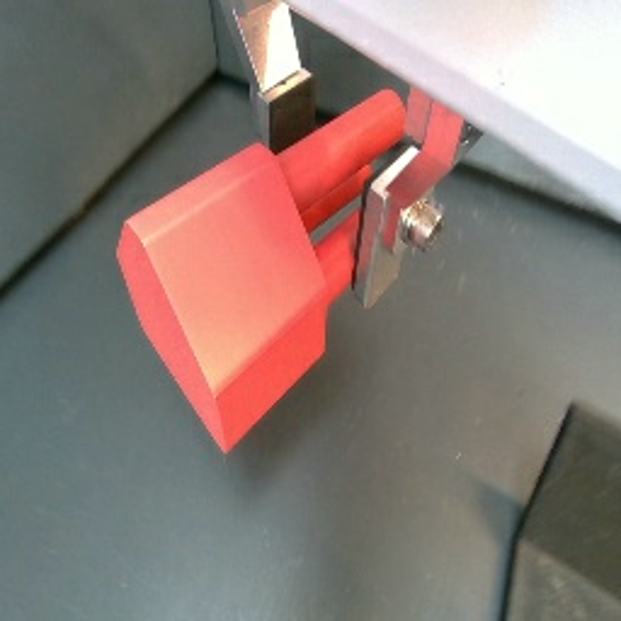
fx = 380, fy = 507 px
Input: What's the camera's distance to the point at <590, 277>? Tell me briefly.
Output: About 19.6 centimeters.
Input: What's the z-distance of the point at <435, 496> from the camera? Tell me briefly.
Output: Roughly 14.8 centimeters from the viewpoint.
Input: What distance separates the point at <297, 498> from the camera? Tell me briefly.
Output: 14.9 centimeters from the camera.
Input: Which of the point at <226, 365> and the point at <416, 491> is the camera farther from? Answer in a sentence.
Output: It would be the point at <416, 491>.
Input: What is the true 3D distance from the point at <440, 355> to the point at <416, 491>? Tell me briefly.
Output: Approximately 5.1 centimeters.
Input: If I drew a straight line from the point at <590, 277> to the point at <226, 365>, how long would it be? Answer in a sentence.
Output: That's roughly 19.6 centimeters.
Input: what is distance of the point at <321, 185> to the camera
Tell me briefly.
Output: Maybe 13.4 centimeters.
Input: depth of the point at <440, 355>
Tell me briefly.
Output: Somewhere near 17.7 centimeters.
